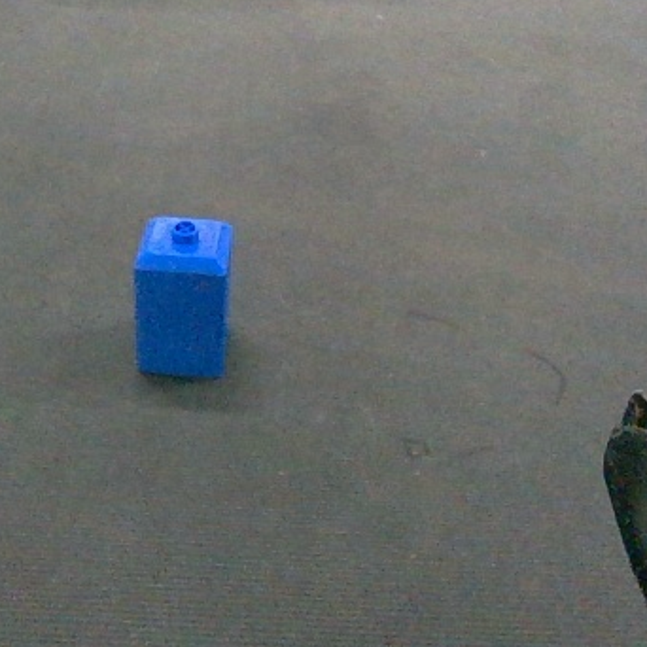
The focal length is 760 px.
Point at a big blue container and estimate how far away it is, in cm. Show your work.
Location: (184, 256)
Endpoints: (177, 375), (185, 218)
Size in the image = √((185 - 177)² + (375 - 218)²) = 157 px
Actual size ≈ 8.2 cm
Depth = focal length · actual size / size in the image = 760 · 8.2 / 157 = 39.7 cm
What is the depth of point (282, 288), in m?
0.468
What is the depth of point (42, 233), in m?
0.511
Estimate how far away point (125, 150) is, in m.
0.628
